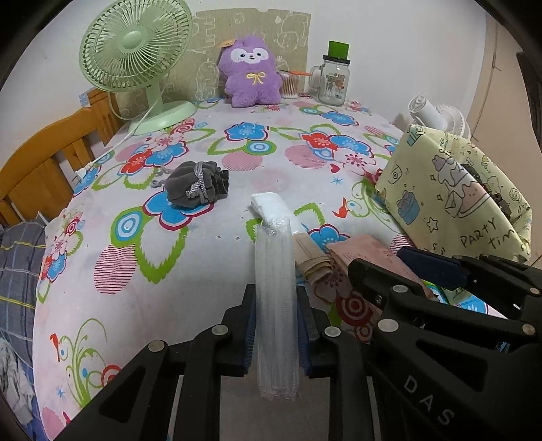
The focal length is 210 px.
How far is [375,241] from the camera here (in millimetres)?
150

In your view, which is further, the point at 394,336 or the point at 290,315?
the point at 290,315

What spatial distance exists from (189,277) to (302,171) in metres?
0.177

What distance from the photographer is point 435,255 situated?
4.01 inches

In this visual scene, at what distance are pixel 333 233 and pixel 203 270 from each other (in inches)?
4.70

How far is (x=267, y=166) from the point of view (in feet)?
0.819

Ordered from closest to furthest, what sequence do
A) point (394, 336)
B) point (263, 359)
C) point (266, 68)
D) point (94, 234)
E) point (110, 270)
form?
point (394, 336), point (263, 359), point (110, 270), point (94, 234), point (266, 68)

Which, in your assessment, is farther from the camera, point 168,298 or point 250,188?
point 250,188

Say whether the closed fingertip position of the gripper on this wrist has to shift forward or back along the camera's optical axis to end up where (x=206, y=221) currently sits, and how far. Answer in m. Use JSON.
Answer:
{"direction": "forward", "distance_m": 0.061}

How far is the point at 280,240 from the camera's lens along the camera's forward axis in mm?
125

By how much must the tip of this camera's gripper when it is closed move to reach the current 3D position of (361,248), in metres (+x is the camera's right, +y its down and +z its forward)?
(0.066, -0.027, 0.015)

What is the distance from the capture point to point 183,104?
39.0cm

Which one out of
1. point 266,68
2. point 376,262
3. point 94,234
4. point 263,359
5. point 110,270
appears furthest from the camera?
point 266,68

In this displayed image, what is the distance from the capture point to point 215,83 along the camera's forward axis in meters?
0.447

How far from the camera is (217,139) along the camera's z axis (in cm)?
29.8

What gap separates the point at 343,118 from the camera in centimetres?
38.9

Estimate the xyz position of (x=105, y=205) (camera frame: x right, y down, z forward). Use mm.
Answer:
(-218, -41, 205)

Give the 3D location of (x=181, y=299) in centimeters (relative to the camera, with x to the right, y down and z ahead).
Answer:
(-7.1, 4.8, 14.4)

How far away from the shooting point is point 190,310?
5.47 inches

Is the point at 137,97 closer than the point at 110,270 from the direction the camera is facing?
No

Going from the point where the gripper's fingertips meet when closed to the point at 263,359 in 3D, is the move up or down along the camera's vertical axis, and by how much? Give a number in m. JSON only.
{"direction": "down", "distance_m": 0.028}

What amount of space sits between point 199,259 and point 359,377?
0.486 ft

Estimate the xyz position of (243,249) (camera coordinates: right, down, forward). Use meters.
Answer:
(-0.025, 0.010, 0.174)

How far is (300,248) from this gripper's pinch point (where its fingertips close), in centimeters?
3.6

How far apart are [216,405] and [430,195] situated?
202mm

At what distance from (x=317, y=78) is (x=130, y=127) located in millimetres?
488

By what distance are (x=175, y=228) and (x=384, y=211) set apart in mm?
222
